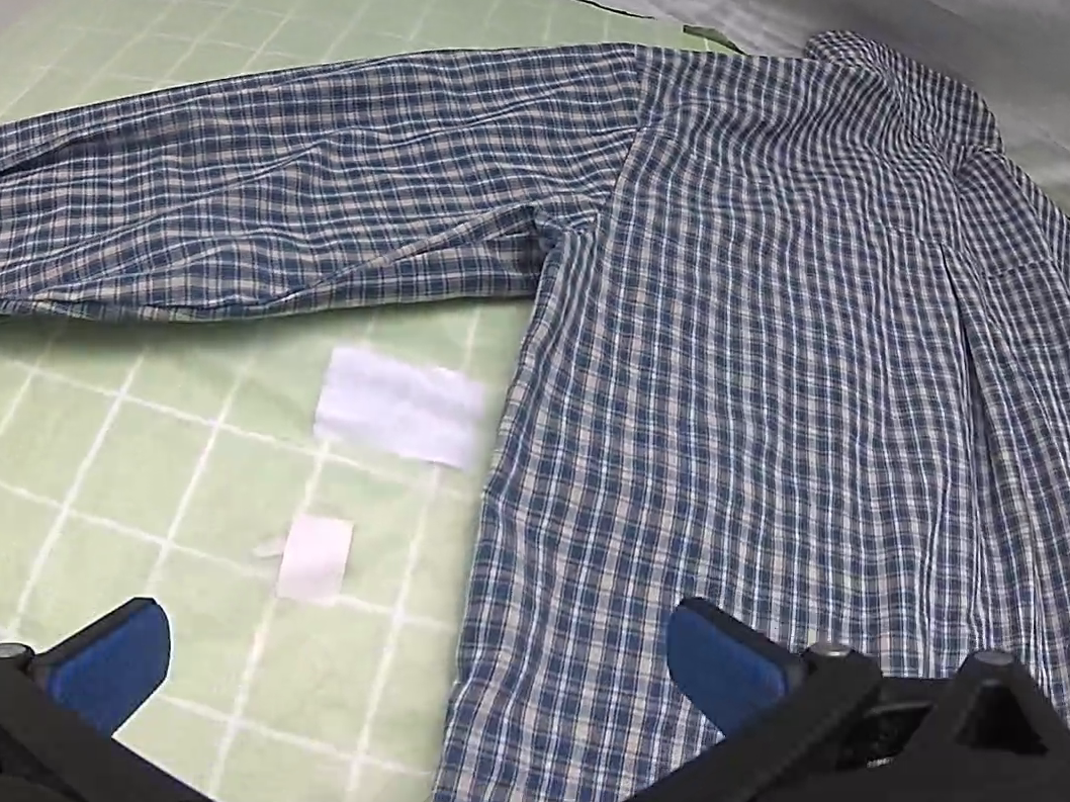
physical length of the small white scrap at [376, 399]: 6 centimeters
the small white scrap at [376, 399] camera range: 27 centimeters
